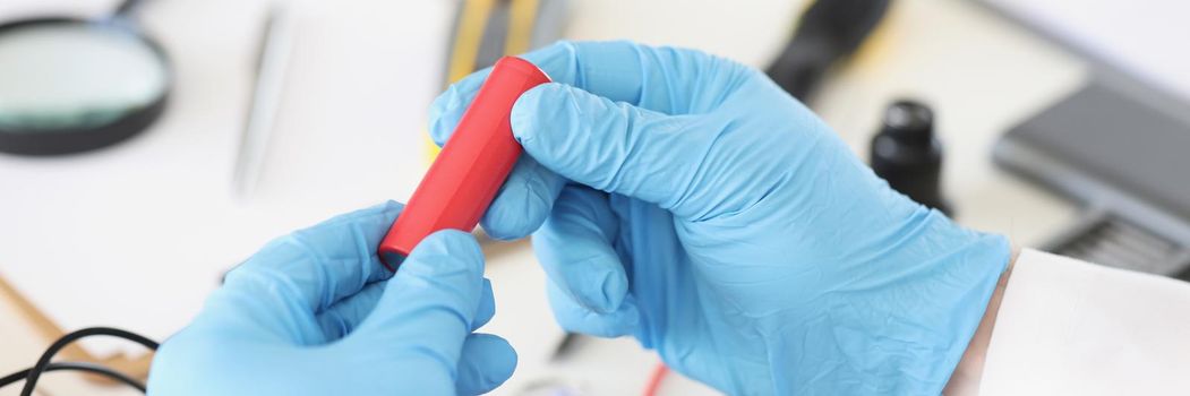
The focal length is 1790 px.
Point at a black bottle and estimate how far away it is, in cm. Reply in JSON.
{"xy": [910, 154], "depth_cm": 62.3}
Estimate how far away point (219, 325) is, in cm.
45.1
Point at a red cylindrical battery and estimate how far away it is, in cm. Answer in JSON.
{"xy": [465, 163], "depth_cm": 48.1}
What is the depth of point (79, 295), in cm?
60.6
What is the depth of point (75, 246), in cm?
62.6
